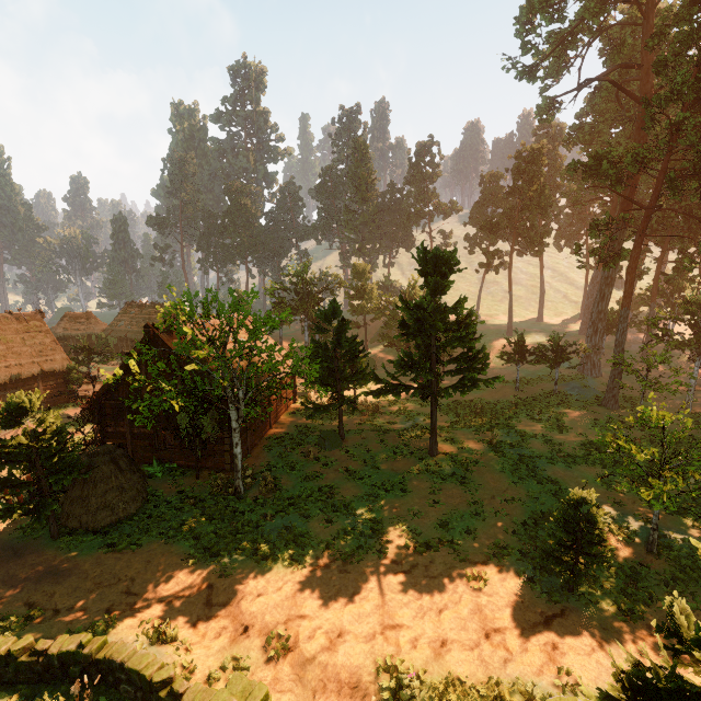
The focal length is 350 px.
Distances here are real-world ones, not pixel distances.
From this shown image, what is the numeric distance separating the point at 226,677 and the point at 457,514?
10070 millimetres

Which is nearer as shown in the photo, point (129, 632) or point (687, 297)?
point (129, 632)

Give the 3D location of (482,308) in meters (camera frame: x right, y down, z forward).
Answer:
(25.77, -8.23, 68.44)

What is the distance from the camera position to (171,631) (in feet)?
35.0

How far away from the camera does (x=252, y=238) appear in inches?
2844

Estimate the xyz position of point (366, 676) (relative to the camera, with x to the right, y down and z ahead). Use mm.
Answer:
(426, 8738, 9398)

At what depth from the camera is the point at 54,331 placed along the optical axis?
51219 millimetres

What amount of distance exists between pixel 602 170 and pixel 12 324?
162 feet

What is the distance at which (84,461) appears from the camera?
50.2ft

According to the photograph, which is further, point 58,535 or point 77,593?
point 58,535

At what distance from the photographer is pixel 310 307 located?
43.4m

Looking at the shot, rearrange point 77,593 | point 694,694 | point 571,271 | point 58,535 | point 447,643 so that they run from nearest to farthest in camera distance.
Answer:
point 694,694 < point 447,643 < point 77,593 < point 58,535 < point 571,271

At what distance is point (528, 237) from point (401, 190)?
98.8 feet

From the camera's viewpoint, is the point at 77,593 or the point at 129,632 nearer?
the point at 129,632

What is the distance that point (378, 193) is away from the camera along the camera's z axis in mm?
70500

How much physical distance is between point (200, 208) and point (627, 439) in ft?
271

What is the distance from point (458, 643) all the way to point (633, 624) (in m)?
5.33

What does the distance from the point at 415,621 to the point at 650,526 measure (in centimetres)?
1060

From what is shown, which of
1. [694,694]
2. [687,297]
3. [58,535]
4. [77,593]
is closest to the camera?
[694,694]

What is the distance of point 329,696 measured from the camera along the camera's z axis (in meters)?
9.22

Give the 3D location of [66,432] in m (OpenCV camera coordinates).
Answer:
(-11.16, 3.20, 13.76)

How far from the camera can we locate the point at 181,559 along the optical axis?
1324 centimetres

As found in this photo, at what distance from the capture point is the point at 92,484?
15.1 m
